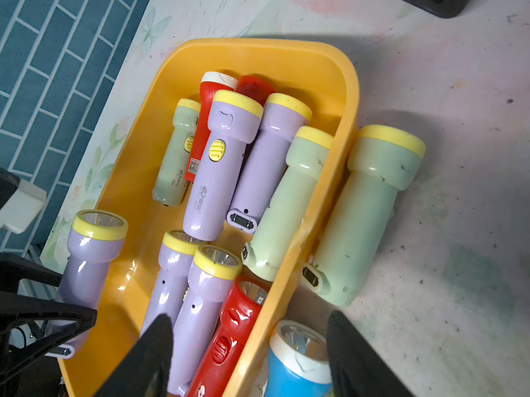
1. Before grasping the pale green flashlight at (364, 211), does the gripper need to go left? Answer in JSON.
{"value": false}
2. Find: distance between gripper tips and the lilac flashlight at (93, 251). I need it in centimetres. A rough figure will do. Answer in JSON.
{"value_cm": 19}
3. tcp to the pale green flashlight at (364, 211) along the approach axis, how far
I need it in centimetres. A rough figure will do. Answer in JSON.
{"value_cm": 9}
